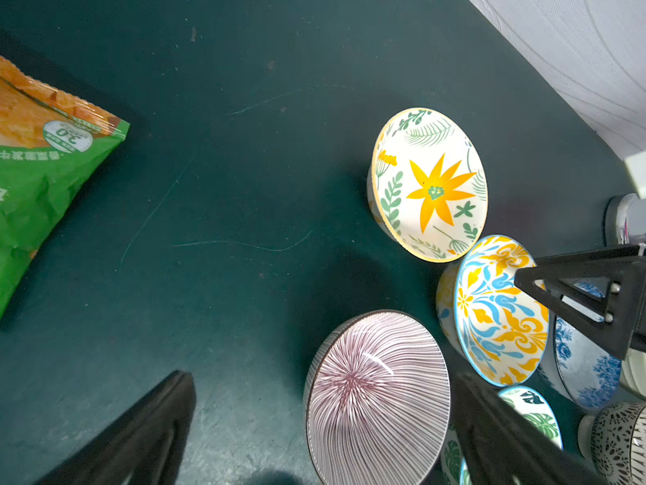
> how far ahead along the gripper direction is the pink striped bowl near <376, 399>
77mm
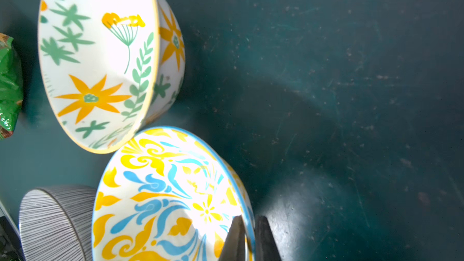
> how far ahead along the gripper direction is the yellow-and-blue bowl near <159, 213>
29mm
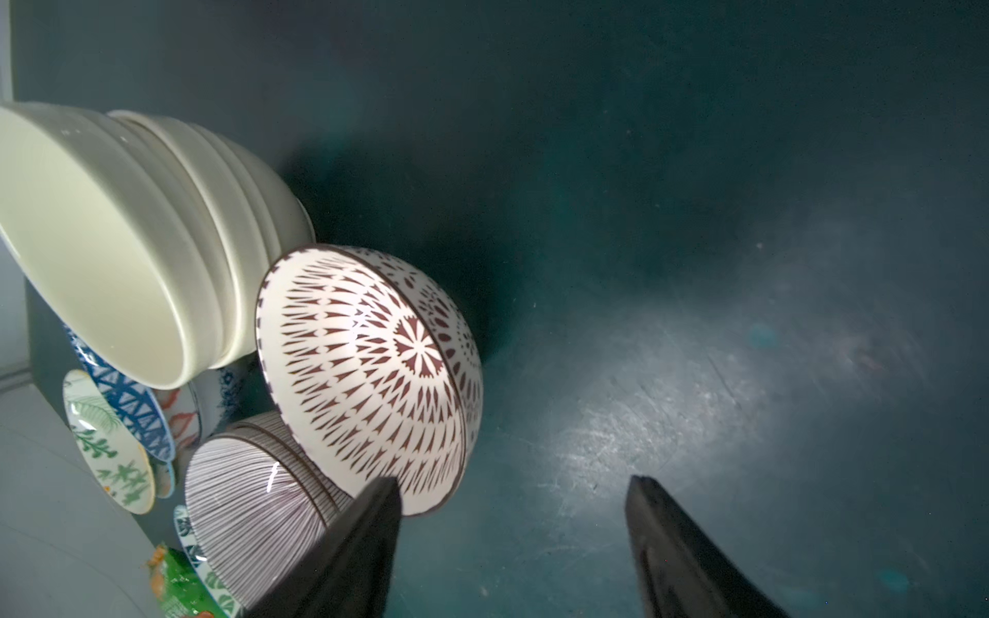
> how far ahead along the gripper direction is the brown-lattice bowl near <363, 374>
86mm
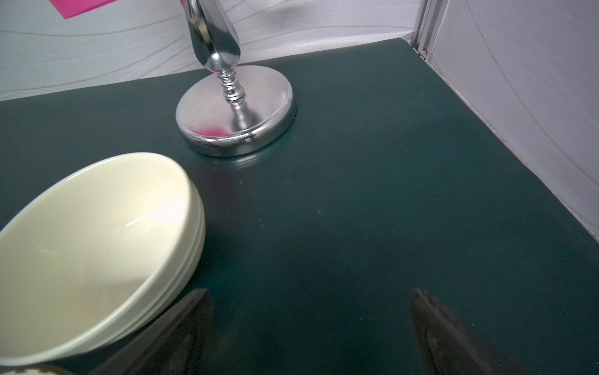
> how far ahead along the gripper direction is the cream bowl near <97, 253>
54mm
